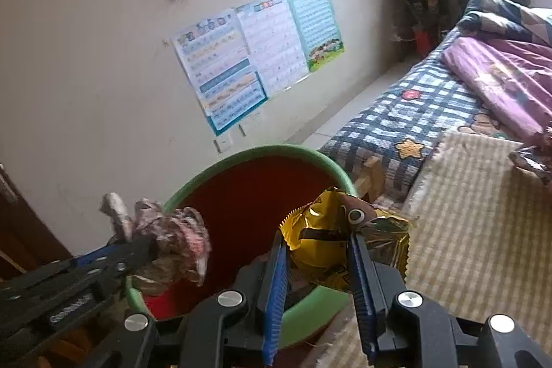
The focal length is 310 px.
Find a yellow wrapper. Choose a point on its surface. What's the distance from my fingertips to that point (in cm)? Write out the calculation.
Where the fingertips would meet: pixel (320, 251), depth ≈ 12.9 cm
Yellow wrapper: pixel (317, 230), depth ≈ 12.1 cm
Forward = object depth - fingertip depth = 12.1 - 12.9 = -0.8 cm
Right of the fingertips ≈ -0.1 cm
Down from the fingertips ≈ -1.1 cm
Total distance = √(forward² + right² + down²) = √((-0.8)² + (-0.1)² + (-1.1)²) = 1.4 cm
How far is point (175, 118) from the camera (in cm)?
136.2
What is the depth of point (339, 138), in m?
1.023
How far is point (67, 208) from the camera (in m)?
1.018
